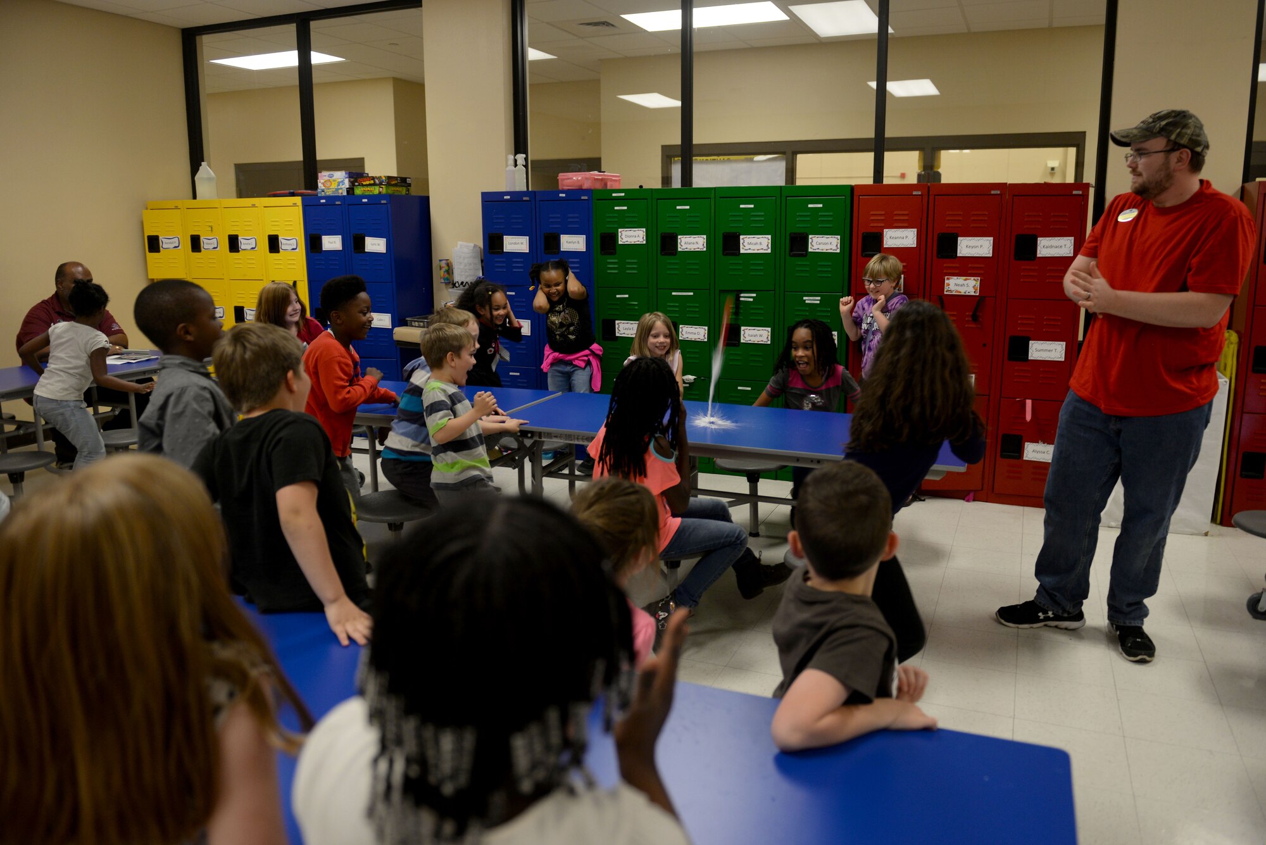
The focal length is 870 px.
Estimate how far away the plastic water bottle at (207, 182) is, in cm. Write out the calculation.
Edges: (204, 161), (207, 199)
Actual span ≈ 32.3 cm
Span in the image = √((207 − 204)² + (199 − 161)²) = 38 px
Distance = focal length × actual span ÷ span in the image = 870 × 32.3 ÷ 38 = 739.5 cm
